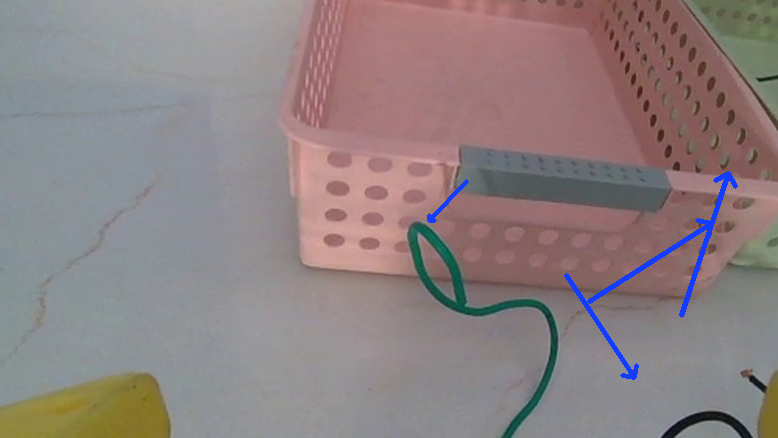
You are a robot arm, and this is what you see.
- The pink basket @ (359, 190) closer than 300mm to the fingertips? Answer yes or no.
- yes
